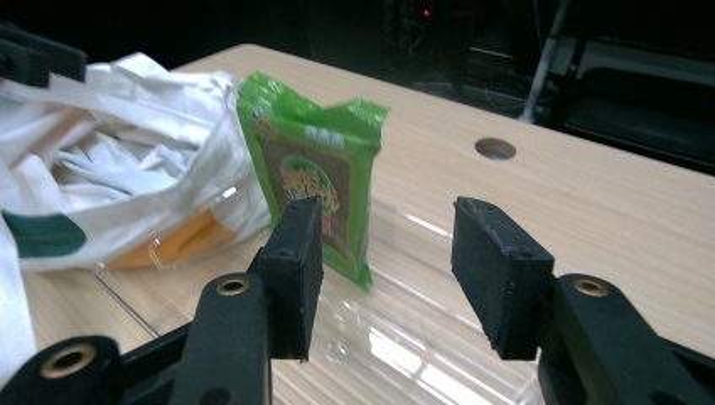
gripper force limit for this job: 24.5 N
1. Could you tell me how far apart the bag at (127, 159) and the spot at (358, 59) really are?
Around 1411mm.
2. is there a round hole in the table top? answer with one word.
yes
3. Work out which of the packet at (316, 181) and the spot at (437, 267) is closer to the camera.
The packet at (316, 181).
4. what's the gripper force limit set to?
the gripper force limit is 24.5 N.
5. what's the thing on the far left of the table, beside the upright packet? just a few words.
a white cloth bag
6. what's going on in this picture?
a black two-fingered gripper is open in front of a green snack packet standing on a clear plastic tray on a wooden table, with a white cloth bag to the left.
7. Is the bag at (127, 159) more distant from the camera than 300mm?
Yes.
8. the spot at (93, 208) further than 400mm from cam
No.
